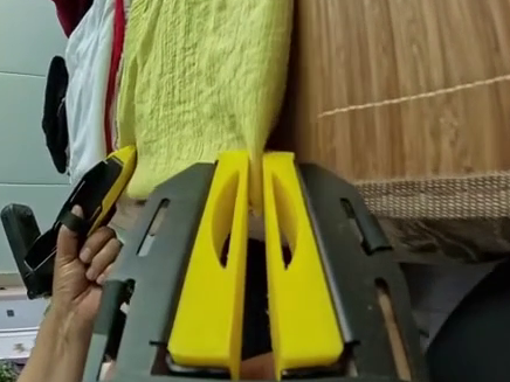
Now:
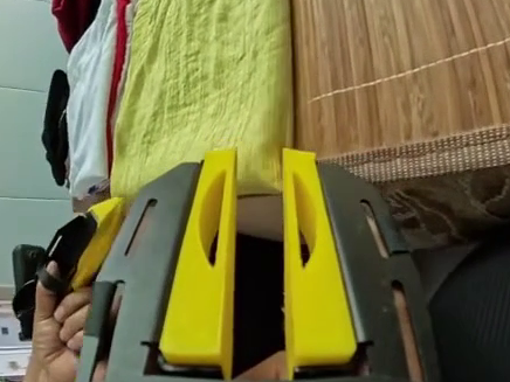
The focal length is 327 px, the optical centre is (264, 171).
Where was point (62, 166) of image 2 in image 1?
[62, 154]
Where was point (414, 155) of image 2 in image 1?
[442, 193]
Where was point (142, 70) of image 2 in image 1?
[135, 61]
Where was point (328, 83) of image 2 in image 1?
[342, 96]
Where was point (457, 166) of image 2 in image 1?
[492, 211]
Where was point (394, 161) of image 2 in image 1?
[418, 197]
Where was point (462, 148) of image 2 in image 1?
[499, 191]
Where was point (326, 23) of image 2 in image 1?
[343, 24]
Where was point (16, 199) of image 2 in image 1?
[19, 185]
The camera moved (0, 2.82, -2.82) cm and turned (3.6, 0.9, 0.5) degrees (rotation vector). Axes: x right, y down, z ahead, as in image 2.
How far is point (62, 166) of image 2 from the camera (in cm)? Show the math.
Match in image 1: (62, 154)
Lens distortion: too large to triangulate
Estimated depth ≈ 96.9 cm
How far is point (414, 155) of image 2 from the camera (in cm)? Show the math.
Match in image 1: (442, 193)
Lens distortion: too large to triangulate
Estimated depth ≈ 17.7 cm
